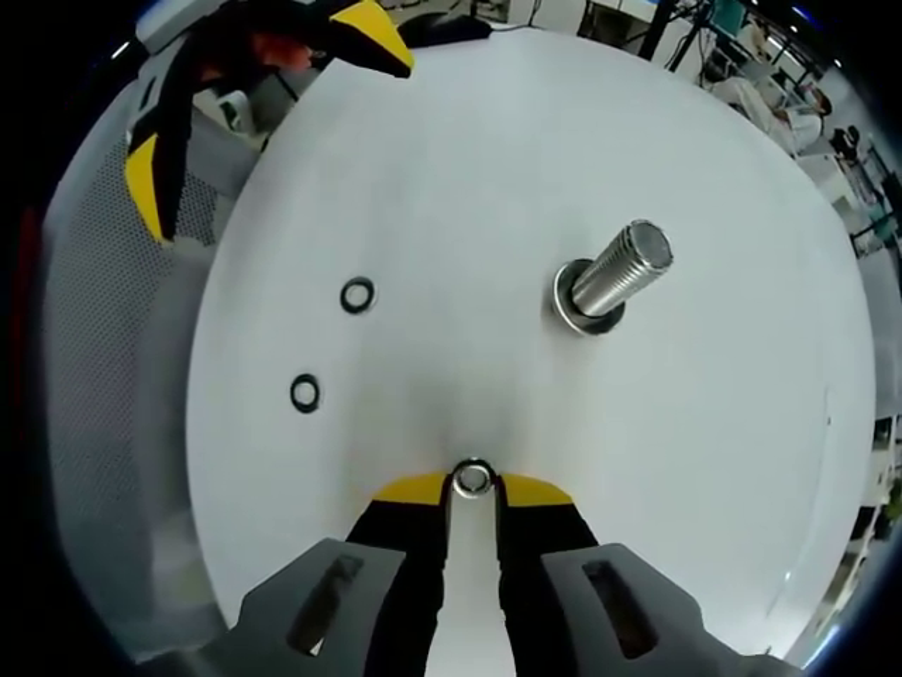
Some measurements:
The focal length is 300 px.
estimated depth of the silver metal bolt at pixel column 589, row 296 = 110 mm
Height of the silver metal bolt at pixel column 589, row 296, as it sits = 66 mm
